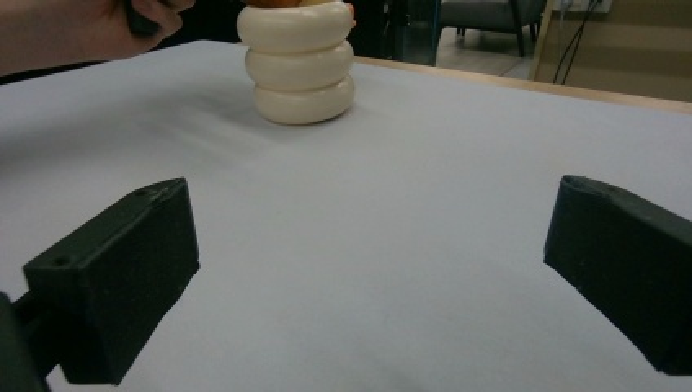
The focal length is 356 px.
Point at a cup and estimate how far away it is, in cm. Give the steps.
Pixel: (301, 74)
Opposite edges: (245, 61), (351, 61)
Apparent size = 351 - 245 = 106 px
Real size ~ 9.6 cm
Distance = focal length * real size / apparent size = 356 * 9.6 / 106 = 32.2 cm
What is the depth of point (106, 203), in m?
0.246
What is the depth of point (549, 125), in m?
0.312
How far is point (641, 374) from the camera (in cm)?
13.3
